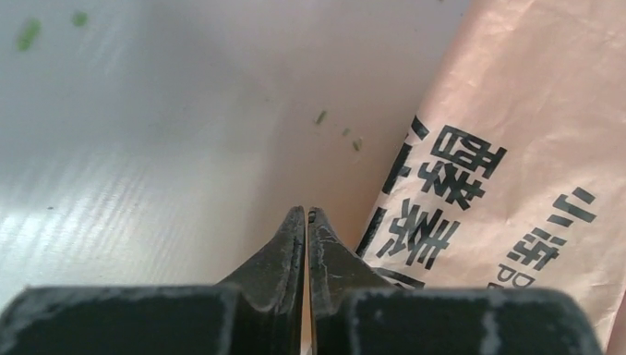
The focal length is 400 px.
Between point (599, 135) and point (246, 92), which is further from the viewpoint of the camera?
point (246, 92)

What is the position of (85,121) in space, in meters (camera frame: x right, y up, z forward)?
(-0.070, 0.017, 0.120)

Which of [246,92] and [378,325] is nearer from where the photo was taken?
[378,325]

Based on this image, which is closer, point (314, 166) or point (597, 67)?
point (597, 67)

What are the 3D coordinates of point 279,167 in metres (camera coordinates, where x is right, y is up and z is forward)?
(-0.016, 0.005, 0.187)

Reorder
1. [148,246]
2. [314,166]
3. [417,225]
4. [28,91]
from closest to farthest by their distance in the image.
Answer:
[28,91]
[417,225]
[148,246]
[314,166]

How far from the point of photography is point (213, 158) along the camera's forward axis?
0.520 feet

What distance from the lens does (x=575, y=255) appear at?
0.419 ft

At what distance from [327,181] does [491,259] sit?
10.2 centimetres

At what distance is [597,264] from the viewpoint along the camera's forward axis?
128 mm

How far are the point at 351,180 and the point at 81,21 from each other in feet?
0.515

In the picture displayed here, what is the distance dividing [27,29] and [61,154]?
37mm

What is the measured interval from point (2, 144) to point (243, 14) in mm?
85

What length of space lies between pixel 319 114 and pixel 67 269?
120 mm

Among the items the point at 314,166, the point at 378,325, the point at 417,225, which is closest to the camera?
the point at 378,325

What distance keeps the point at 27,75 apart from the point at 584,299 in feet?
0.598

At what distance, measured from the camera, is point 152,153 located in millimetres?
140

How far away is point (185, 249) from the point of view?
6.64 inches

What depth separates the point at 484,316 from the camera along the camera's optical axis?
3.3 centimetres

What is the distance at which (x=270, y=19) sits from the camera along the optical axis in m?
0.149

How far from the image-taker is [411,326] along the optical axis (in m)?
0.032

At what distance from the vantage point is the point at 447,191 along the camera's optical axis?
0.126 meters

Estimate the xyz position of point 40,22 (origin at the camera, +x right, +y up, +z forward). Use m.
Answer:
(-0.072, 0.041, 0.102)
